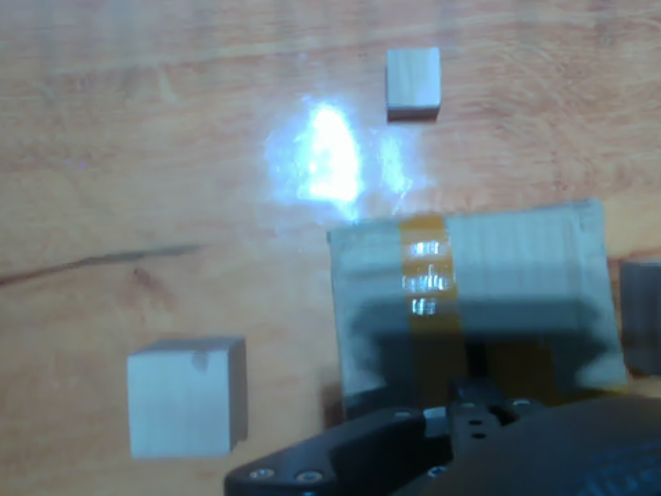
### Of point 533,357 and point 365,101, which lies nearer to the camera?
Between point 533,357 and point 365,101, the one more in the foreground is point 533,357.

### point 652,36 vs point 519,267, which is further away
Between point 652,36 and point 519,267, the object deeper in the scene is point 652,36.

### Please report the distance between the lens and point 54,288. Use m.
The range from the camera to point 54,288 is 0.365 metres.

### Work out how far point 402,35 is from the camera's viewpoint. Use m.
From where the picture was taken, point 402,35 is about 0.356 metres away.

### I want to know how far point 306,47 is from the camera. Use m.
From where the picture was taken, point 306,47 is about 0.358 metres away.

